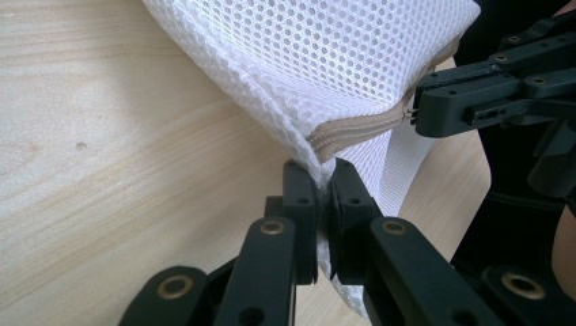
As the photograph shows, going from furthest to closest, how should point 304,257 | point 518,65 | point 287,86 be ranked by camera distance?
1. point 518,65
2. point 287,86
3. point 304,257

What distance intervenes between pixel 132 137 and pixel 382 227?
11.6 cm

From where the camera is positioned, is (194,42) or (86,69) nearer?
(194,42)

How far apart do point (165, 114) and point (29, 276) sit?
0.273 ft

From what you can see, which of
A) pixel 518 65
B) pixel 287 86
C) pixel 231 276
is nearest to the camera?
pixel 231 276

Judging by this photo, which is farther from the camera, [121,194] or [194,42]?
[121,194]

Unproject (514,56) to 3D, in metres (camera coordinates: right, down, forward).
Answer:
(0.114, -0.054, 0.148)

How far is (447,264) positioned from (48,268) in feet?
0.451

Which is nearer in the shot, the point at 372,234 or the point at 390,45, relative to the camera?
the point at 372,234

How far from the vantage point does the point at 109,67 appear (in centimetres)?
13.1

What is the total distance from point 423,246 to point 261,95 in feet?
0.208

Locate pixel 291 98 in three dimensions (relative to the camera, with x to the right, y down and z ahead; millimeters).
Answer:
(1, -21, 98)

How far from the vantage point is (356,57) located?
14.7cm

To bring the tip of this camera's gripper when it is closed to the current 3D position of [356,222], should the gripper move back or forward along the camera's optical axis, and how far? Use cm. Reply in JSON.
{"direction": "back", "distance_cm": 3.6}

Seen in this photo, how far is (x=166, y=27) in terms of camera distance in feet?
0.333

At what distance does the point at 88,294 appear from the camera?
119 millimetres

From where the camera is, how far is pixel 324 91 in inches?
5.13

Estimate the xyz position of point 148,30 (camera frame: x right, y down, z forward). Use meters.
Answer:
(-0.068, -0.065, 0.143)

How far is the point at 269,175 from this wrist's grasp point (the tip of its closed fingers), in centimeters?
6.8

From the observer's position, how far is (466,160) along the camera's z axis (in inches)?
14.25

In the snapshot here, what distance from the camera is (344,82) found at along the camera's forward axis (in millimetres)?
148

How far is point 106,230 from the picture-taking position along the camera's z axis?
12.5cm

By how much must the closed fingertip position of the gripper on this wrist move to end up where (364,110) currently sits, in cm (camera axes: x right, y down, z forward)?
(2.6, -3.2, 2.2)

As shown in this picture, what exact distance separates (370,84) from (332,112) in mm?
58

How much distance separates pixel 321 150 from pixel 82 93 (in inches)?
4.13

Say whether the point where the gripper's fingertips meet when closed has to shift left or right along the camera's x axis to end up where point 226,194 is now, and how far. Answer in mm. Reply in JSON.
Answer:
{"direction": "left", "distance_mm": 43}

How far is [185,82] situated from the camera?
15.2cm
